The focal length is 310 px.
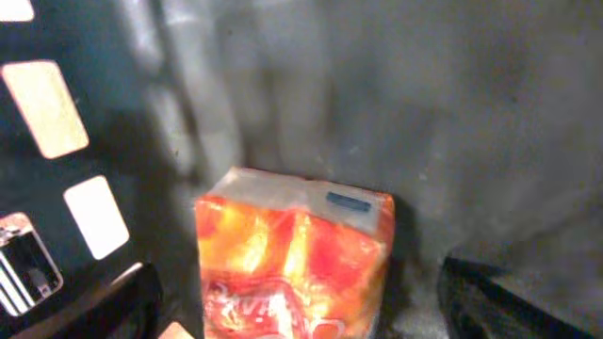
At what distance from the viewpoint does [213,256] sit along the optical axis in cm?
8.6

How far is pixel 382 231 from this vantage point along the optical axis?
0.077 m

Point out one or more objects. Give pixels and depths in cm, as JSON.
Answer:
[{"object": "orange packet", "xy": [294, 268], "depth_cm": 8.0}]

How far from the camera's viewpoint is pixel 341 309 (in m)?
0.080

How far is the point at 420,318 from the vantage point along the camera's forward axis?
10.3 centimetres

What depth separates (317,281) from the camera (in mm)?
79

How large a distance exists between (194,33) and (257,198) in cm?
5.0

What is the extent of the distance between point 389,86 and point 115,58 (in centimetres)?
7.9

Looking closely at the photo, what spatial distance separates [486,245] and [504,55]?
51 millimetres

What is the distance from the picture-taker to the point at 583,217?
0.076 m

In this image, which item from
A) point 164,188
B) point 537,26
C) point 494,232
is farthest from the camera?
point 164,188

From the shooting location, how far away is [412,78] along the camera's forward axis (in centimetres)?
7.5

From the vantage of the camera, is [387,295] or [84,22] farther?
[387,295]

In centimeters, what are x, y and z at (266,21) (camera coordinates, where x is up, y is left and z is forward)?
(3.9, 1.0, 7.9)

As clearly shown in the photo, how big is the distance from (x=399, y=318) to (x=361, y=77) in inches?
3.23

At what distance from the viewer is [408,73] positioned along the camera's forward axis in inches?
2.94

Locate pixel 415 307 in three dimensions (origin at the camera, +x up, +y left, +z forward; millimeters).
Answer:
(-46, -37, 102)

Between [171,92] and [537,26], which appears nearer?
[537,26]
